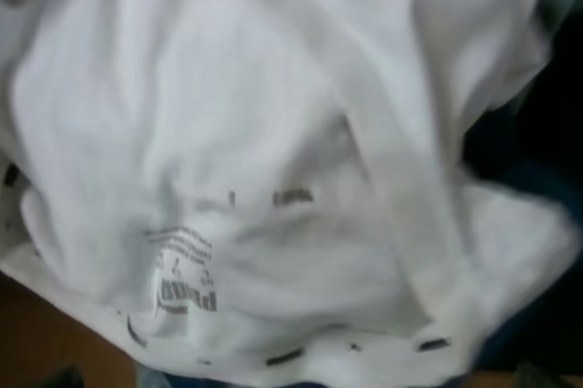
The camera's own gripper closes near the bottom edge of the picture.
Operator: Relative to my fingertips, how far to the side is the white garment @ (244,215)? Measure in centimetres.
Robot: Roughly 1.6 cm left for the white garment @ (244,215).
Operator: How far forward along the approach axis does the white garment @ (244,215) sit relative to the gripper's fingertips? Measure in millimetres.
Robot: Roughly 49 mm.
